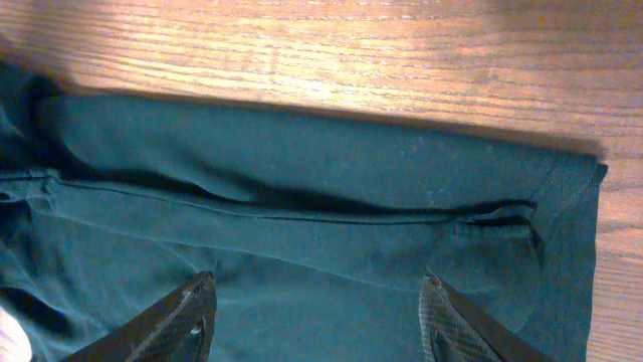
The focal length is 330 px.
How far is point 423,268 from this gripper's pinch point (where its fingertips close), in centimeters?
14.9

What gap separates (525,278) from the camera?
209 mm

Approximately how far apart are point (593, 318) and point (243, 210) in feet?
0.819

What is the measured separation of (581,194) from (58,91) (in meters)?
0.418

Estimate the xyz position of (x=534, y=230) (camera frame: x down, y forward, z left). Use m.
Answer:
(0.034, 0.212, -0.142)

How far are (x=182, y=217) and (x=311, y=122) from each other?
127 mm

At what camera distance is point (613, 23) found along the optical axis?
182mm

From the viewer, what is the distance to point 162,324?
0.064 meters

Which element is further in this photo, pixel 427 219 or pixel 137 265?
pixel 137 265

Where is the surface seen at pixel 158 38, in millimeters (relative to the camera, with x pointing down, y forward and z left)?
(-111, 256, 127)

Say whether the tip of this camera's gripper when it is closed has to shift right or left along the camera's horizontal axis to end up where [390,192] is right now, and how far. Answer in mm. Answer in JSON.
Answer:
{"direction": "right", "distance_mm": 51}

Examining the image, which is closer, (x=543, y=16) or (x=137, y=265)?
(x=543, y=16)

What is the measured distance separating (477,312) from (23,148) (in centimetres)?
36.3

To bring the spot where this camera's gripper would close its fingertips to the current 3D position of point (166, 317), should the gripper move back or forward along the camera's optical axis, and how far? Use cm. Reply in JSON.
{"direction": "back", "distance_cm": 2.9}

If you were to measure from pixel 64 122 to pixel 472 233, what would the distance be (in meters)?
0.338

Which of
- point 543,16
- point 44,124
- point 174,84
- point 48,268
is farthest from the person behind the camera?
point 48,268

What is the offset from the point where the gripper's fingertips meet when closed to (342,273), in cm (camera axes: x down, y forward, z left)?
(3.4, 14.5, -1.8)

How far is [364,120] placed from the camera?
0.228 m

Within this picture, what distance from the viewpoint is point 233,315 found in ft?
0.945

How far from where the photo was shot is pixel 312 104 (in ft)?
0.770

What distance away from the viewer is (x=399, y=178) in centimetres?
22.9

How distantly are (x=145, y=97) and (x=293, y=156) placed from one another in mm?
138

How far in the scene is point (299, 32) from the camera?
0.227 m

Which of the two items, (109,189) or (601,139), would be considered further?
(109,189)

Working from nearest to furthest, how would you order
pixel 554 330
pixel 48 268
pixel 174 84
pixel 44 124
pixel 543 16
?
pixel 543 16 → pixel 554 330 → pixel 174 84 → pixel 44 124 → pixel 48 268

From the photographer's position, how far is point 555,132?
7.85 inches

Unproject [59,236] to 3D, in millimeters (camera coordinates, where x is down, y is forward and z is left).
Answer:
(58, 327, 263)
